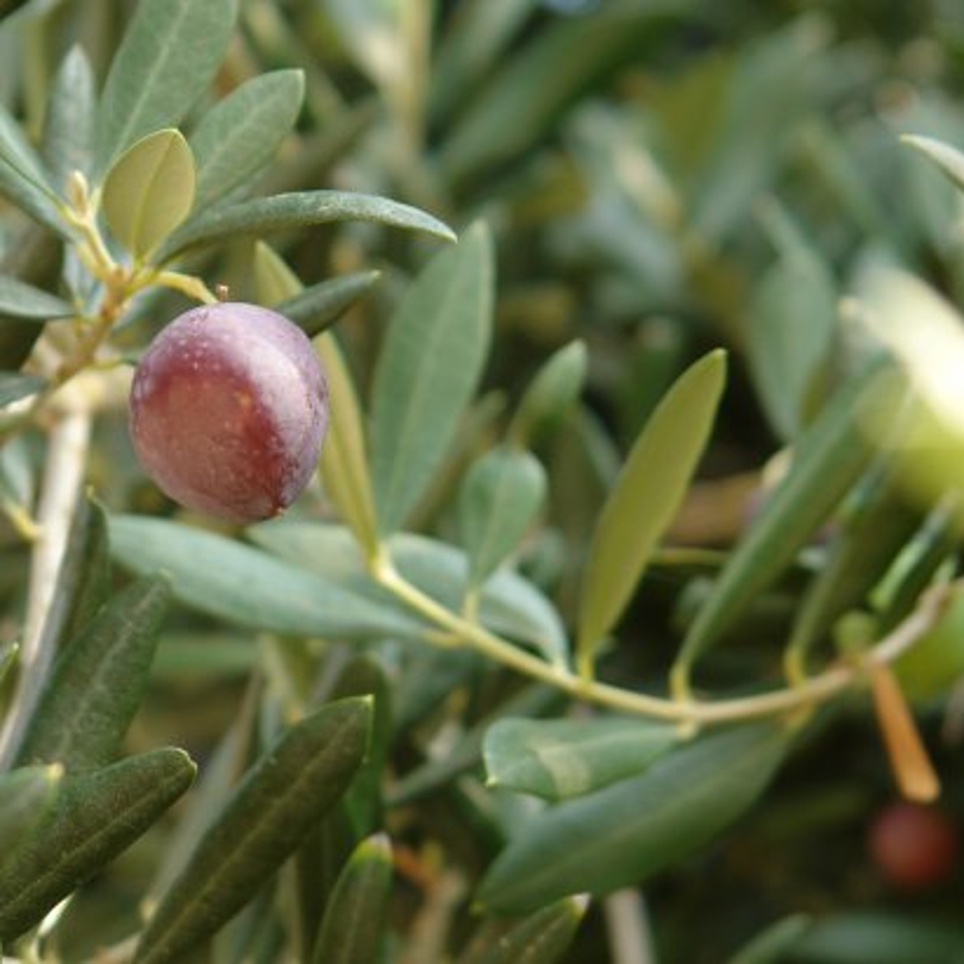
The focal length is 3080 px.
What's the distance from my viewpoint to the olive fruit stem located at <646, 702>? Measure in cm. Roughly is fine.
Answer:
The depth is 31 cm.
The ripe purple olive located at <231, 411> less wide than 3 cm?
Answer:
yep
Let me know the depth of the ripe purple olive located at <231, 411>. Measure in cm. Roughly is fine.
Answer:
Depth: 26 cm.
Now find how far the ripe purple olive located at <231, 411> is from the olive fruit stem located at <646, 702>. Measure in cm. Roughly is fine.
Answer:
My estimate is 7 cm.
